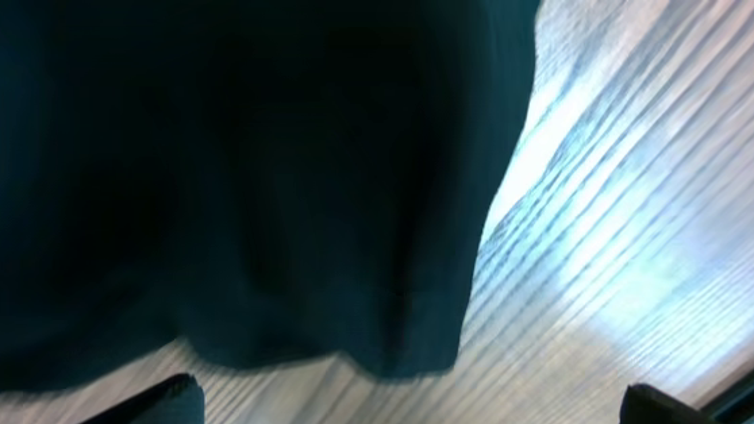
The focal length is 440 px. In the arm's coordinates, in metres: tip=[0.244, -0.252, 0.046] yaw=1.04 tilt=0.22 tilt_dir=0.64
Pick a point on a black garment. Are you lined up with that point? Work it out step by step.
Black garment: at (245, 149)
Spot straight below the gripper: (377, 264)
Gap right in the picture ≈ -0.033 m
Gap up in the picture ≈ 0.041 m
Picture right, in the arm's axes = (cos(yaw), sin(yaw)) = (cos(1.04), sin(1.04)) = (0.506, 0.862)
Picture up, in the arm's axes = (-sin(yaw), cos(yaw)) = (-0.862, 0.506)
Move = gap right · picture right + gap up · picture up = -0.033 · (0.506, 0.862) + 0.041 · (-0.862, 0.506) = (-0.052, -0.008) m
New position = tip + move = (0.244, -0.252) + (-0.052, -0.008) = (0.192, -0.260) m
Length of the move = √((-0.052)² + (-0.008)²) = 0.053 m
Lined up (within 0.02 m)? 0.053 ≥ 0.02, so no
